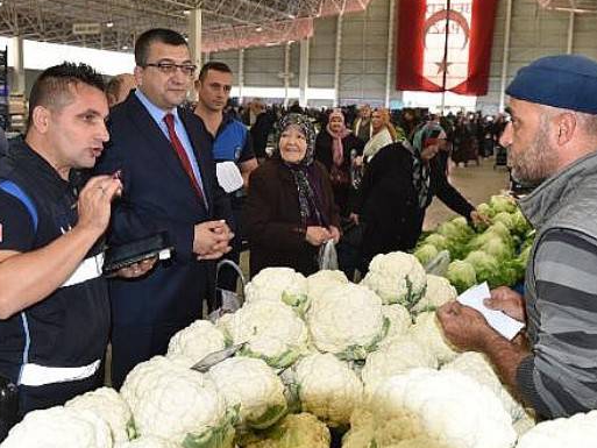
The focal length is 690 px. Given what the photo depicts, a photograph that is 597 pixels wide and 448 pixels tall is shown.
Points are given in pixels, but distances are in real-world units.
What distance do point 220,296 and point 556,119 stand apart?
1.44 metres

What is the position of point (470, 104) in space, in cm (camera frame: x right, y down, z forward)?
(796, -554, 3186)

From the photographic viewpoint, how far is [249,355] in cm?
161

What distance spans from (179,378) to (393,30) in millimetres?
30876

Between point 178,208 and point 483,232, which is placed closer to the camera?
point 178,208

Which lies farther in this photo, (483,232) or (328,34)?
(328,34)

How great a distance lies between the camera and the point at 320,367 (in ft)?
5.24

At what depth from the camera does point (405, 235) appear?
4886 mm

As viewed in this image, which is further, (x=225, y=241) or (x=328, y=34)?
(x=328, y=34)

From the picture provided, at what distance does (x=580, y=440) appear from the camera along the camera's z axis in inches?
38.7

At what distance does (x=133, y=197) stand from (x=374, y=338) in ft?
3.86

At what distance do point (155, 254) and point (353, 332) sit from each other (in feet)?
2.30

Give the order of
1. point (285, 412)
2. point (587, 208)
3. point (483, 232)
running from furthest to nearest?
point (483, 232) → point (285, 412) → point (587, 208)

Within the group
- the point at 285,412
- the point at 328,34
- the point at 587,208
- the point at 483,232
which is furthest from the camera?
the point at 328,34

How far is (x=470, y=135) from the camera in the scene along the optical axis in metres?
20.2

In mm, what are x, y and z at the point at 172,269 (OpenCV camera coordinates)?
(-462, 167, 2558)

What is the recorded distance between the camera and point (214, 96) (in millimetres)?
4011

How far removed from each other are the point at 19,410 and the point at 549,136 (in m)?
1.37

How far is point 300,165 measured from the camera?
3.34 meters

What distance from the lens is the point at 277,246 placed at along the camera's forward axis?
321cm

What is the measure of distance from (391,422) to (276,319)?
0.54 metres

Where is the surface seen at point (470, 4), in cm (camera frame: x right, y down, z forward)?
(673, -860, 2695)

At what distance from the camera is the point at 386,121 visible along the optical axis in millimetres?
6667
